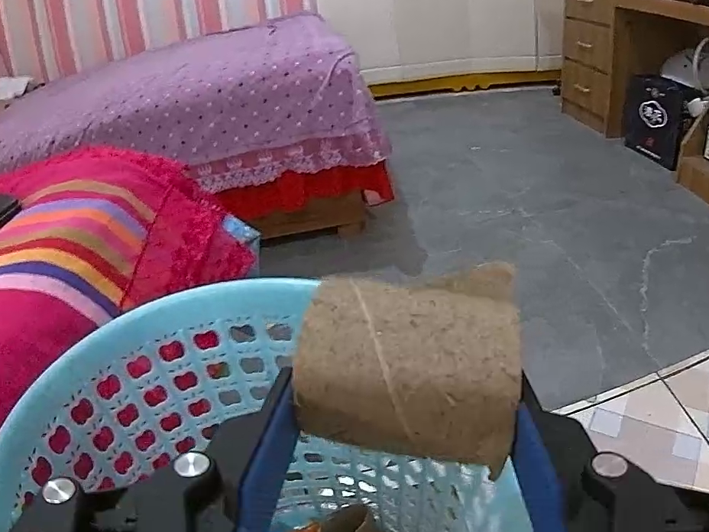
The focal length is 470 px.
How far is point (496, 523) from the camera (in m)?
0.154
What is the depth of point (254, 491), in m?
0.073
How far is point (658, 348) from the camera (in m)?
0.833
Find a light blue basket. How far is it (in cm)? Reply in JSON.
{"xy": [144, 390], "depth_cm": 24.8}
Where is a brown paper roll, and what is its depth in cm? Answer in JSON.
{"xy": [398, 369], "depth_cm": 10.7}
